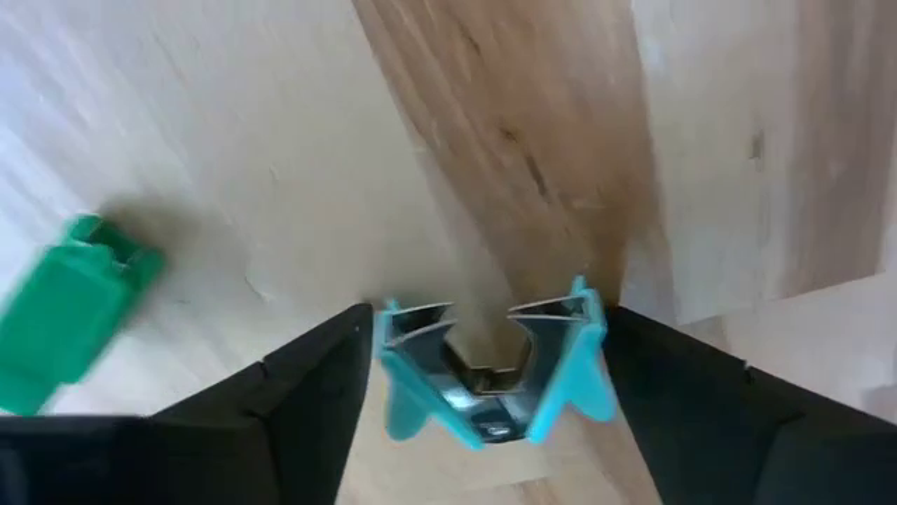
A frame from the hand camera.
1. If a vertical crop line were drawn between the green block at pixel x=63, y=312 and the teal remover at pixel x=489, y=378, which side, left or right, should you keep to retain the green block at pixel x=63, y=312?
left
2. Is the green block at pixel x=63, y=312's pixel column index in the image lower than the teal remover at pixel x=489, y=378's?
yes
